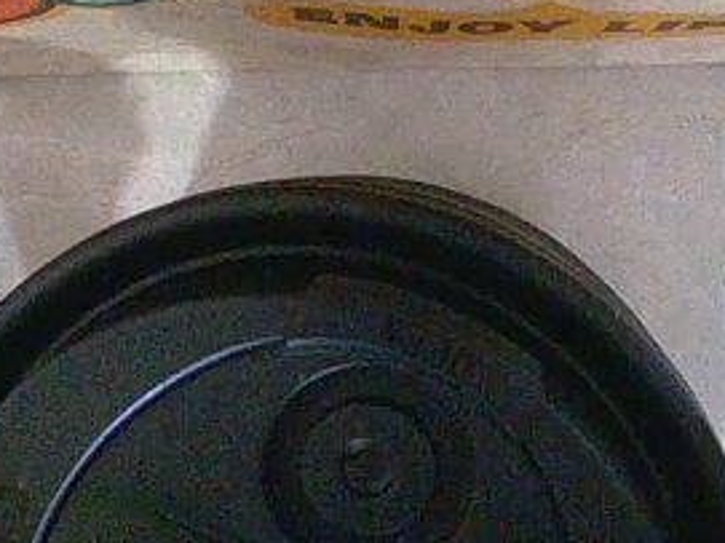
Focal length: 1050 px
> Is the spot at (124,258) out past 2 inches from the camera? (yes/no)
Yes
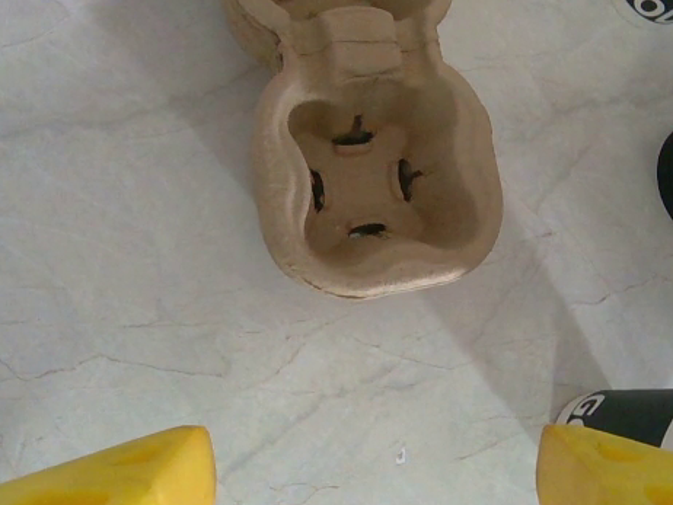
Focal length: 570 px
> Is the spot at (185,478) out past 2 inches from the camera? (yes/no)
Yes
